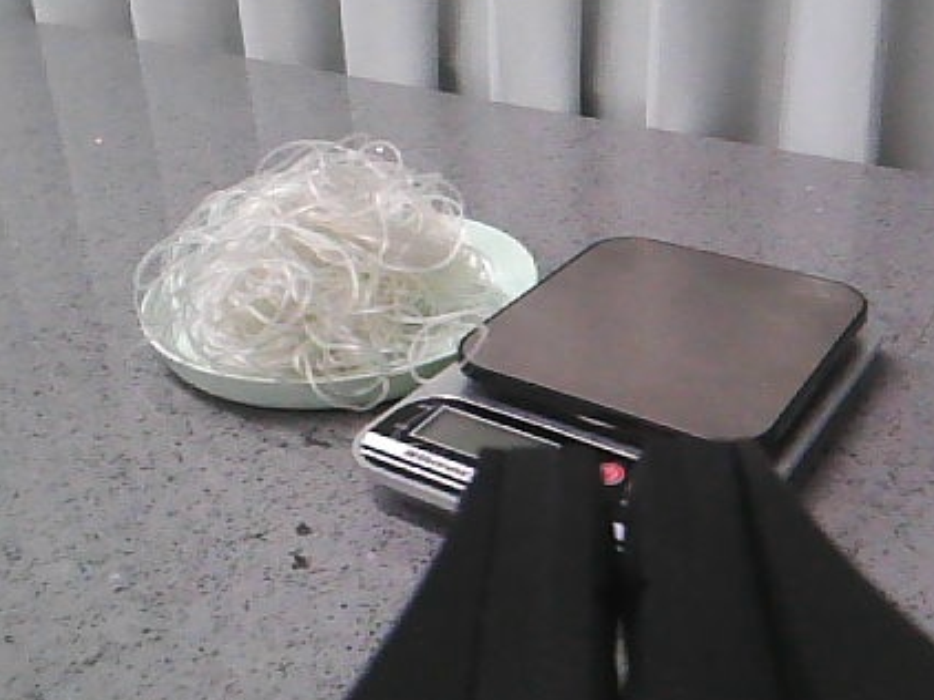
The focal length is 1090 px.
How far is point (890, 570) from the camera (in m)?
0.38
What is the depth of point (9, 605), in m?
0.36
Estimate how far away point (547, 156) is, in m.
0.77
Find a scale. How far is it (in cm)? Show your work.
Pixel: (651, 342)
Edge pixels: (434, 378), (871, 360)
Apparent span = √((871 − 434)² + (378 − 360)²) = 437 px
Real span ≈ 18.8 cm
Distance from the camera = focal length × real span ÷ apparent span = 1090 × 18.8 ÷ 437 = 46.9 cm
